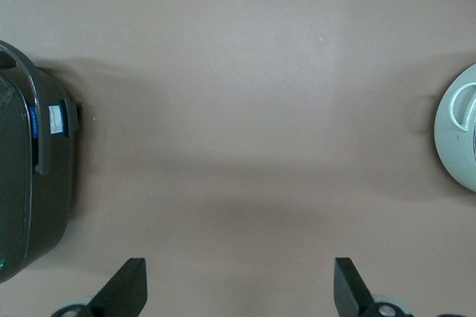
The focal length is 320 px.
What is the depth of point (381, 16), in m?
0.550
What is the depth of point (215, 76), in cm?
57.4
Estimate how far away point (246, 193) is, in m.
0.604
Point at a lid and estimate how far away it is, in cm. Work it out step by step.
Pixel: (12, 128)
Opposite edges: (13, 83), (13, 274)
Size in the image = 274 − 83 = 191 px
Real size ≈ 28.6 cm
Distance from the camera = focal length × real size / size in the image = 320 × 28.6 / 191 = 47.9 cm
